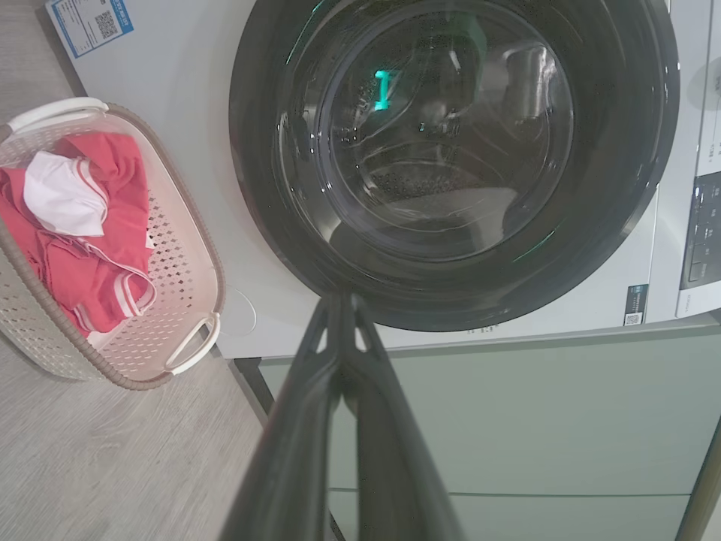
* **the spot at [572, 346] camera distance:** 57 cm.
* **depth to the spot at [502, 66]:** 42 cm.
* **measured depth of the spot at [107, 339]:** 49 cm.
* **line length the spot at [107, 339] to the spot at [502, 66]:** 60 cm.
* **closer to viewer the spot at [487, 40] vs the spot at [251, 305]:** The spot at [487, 40].
* **the spot at [576, 155] distance from lens:** 42 cm.
* **the spot at [257, 78] depth (from camera):** 43 cm.
